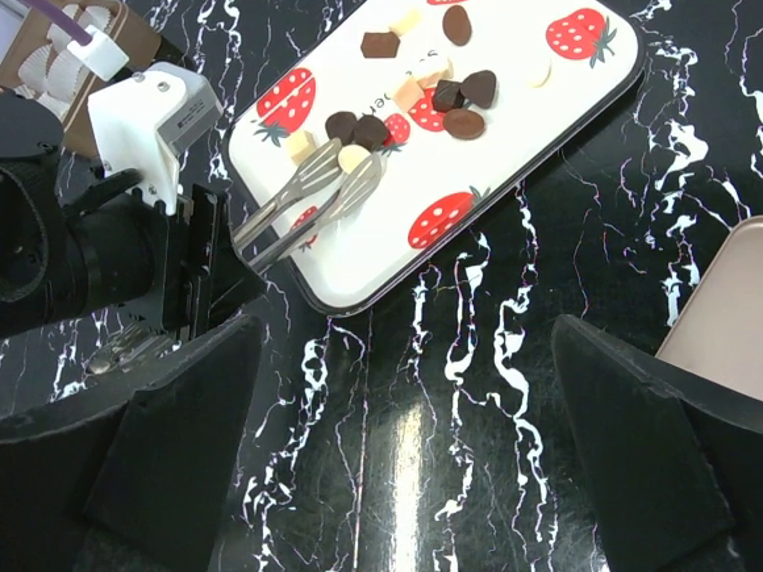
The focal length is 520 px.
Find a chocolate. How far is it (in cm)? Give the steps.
Location: (479, 86)
Opposite edges: (472, 101), (491, 71)
Size in pixels = sqrt((491 - 472)^2 + (101 - 71)^2) = 36 px
Actual size: about 3.0 cm
Distance = focal length * actual size / size in pixels = 520 * 3.0 / 36 = 43.3 cm
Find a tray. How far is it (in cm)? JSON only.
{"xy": [438, 174], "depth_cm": 45.1}
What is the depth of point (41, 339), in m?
0.578
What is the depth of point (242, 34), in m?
0.596
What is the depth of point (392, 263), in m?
0.441
